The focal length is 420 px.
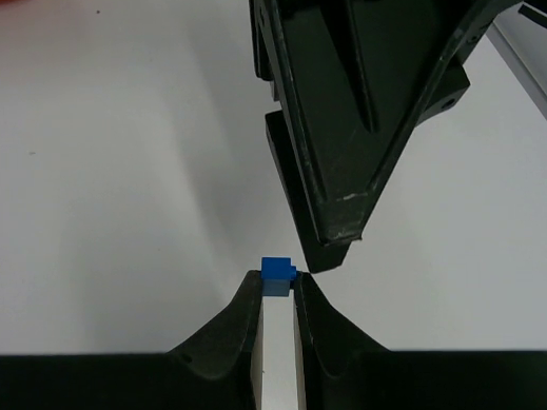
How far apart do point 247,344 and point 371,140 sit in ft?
0.23

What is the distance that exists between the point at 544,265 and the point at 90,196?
0.39 m

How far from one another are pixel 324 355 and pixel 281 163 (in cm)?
11.5

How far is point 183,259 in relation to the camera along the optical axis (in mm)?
307

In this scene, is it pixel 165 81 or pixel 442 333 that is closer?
pixel 442 333

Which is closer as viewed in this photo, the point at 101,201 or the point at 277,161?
the point at 277,161

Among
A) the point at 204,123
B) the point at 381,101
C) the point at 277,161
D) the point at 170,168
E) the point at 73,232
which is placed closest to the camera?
the point at 381,101

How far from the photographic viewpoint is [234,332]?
0.09m

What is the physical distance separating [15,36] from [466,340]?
0.46 metres

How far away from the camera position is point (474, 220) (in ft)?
1.19

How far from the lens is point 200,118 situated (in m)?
0.36

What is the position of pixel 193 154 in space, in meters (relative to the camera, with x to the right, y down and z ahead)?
(-0.066, -0.042, 0.347)

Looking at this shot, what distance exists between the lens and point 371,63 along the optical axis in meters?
0.13

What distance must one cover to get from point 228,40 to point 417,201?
23.6 centimetres

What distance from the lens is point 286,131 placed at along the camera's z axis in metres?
0.18

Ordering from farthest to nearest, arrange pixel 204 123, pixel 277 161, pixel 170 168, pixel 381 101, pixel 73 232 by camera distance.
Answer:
pixel 204 123, pixel 170 168, pixel 73 232, pixel 277 161, pixel 381 101

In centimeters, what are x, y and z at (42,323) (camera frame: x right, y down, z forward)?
(-15.2, 7.8, 27.3)

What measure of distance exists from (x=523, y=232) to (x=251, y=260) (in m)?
0.25

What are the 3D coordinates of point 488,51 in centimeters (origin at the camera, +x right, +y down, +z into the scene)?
(24.3, -17.4, 46.6)

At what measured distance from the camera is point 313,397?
0.06 meters

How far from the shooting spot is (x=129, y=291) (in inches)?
11.44

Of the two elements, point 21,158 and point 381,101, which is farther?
point 21,158

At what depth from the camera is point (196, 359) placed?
0.08m
